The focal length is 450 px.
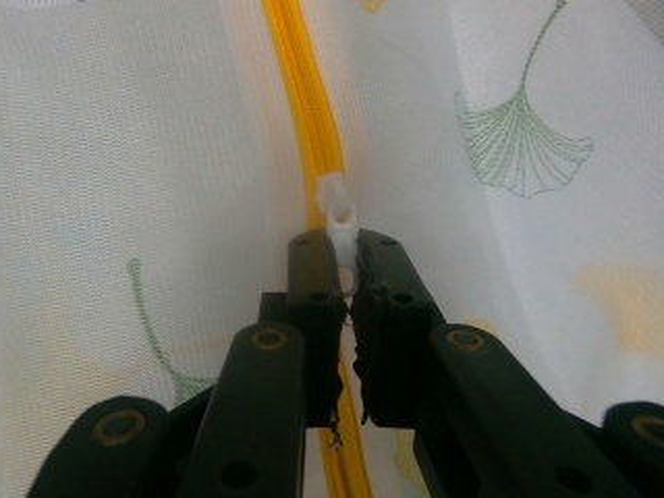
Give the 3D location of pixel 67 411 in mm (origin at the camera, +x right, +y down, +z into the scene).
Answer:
(-73, 45, 118)

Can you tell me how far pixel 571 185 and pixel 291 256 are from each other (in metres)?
0.115

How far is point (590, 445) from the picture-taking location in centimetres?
5.5

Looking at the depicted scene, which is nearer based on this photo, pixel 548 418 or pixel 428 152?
pixel 548 418

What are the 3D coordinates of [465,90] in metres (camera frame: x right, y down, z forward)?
(0.044, -0.053, 0.154)

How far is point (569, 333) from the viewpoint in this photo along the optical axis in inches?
6.40

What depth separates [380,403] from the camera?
0.081m

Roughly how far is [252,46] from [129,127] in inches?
1.74

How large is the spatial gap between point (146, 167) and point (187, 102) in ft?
0.075

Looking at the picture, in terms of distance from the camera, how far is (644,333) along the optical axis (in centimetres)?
16.7

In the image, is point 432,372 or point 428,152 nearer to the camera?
point 432,372

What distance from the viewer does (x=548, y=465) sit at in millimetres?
51

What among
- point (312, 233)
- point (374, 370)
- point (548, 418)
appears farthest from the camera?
point (312, 233)

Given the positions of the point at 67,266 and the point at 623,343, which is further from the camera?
the point at 623,343

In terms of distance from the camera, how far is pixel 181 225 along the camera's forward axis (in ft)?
0.382

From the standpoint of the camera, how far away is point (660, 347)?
0.547 feet

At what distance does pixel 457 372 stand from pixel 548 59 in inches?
5.22

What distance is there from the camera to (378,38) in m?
0.146

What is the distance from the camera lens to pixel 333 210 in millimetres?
110

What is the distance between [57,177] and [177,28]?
5.6cm

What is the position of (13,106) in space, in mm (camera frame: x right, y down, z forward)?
(-90, -40, 120)

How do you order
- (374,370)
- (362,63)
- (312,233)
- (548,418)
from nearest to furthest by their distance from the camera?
(548,418) → (374,370) → (312,233) → (362,63)

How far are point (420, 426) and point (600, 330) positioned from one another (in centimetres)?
11.6
